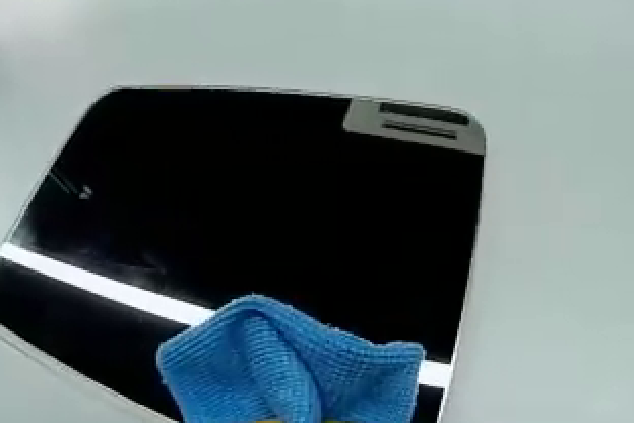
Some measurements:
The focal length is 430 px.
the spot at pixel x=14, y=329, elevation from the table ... 0.0 inches
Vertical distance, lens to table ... 5.7 inches
